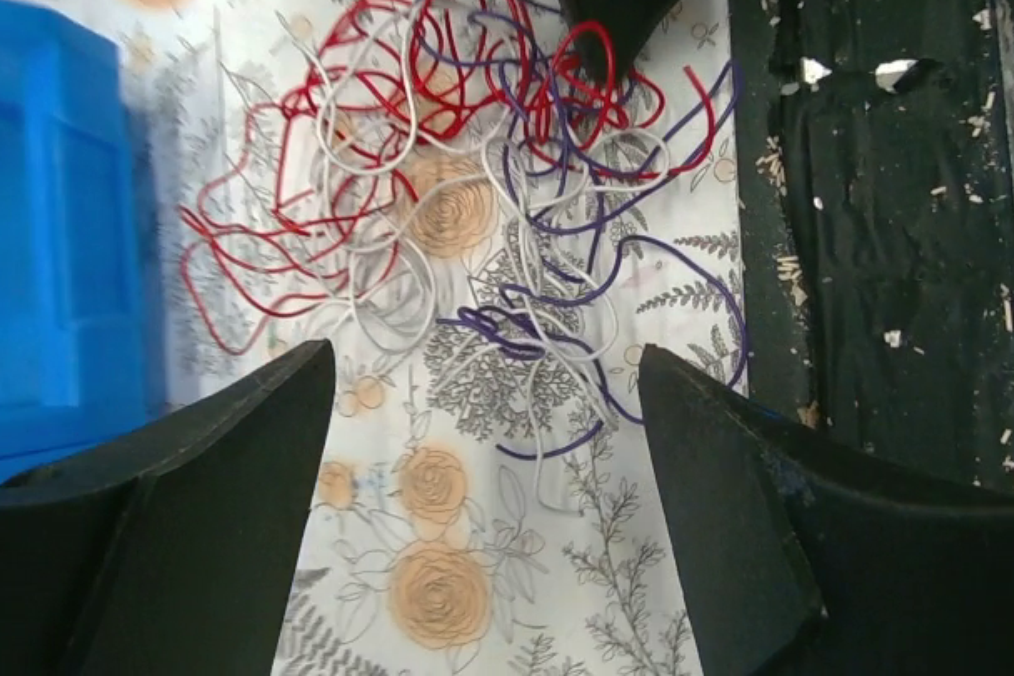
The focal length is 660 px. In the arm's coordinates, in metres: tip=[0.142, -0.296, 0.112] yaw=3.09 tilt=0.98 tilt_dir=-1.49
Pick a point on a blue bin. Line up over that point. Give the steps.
Blue bin: pixel (59, 343)
Where the gripper would land: (538, 353)
Offset right in the image ≈ -0.156 m
Offset up in the image ≈ 0.003 m
Image right, in the arm's axes = (cos(yaw), sin(yaw)) = (cos(3.09), sin(3.09)) = (-0.999, 0.052)
Image up, in the arm's axes = (-sin(yaw), cos(yaw)) = (-0.052, -0.999)
Move = offset right * image right + offset up * image up = -0.156 * (-0.999, 0.052) + 0.003 * (-0.052, -0.999) = (0.156, -0.011) m
Goal = tip + move = (0.142, -0.296) + (0.156, -0.011) = (0.298, -0.307) m
Distance to move = sqrt(0.156^2 + (-0.011)^2) = 0.156 m
Lined up to begin with (within 0.02 m)? 0.156 >= 0.02, so no
